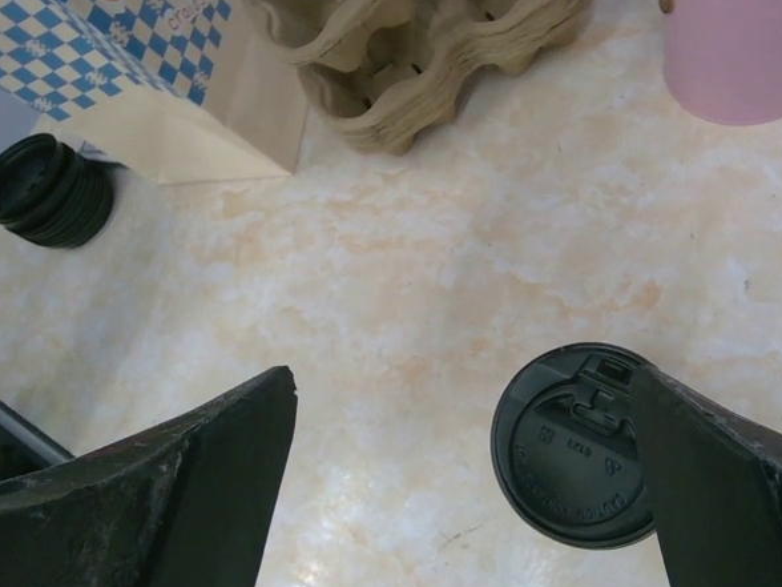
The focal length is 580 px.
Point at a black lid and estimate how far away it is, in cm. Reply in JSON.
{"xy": [565, 454], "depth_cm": 25.1}
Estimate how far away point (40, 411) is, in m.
0.493
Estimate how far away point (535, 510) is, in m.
0.254
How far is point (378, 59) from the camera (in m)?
0.385
